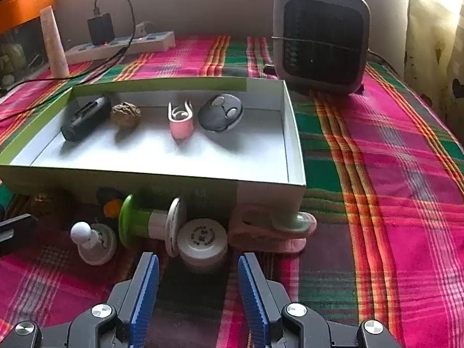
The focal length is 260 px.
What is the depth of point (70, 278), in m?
0.14
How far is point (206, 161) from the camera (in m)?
0.21
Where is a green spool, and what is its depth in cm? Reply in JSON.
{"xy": [137, 221], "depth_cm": 14.3}
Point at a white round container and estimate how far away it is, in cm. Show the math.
Pixel: (202, 243)
Edge pixels: (202, 218), (202, 273)
Span in pixels = 273 − 218 = 55 px
Actual span ≈ 3.0 cm
Distance = focal length × actual span ÷ span in pixels = 260 × 3.0 ÷ 55 = 14.2 cm
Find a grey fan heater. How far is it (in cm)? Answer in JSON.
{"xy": [321, 43], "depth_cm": 23.7}
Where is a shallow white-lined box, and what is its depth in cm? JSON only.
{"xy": [121, 180], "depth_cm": 15.7}
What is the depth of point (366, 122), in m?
0.24
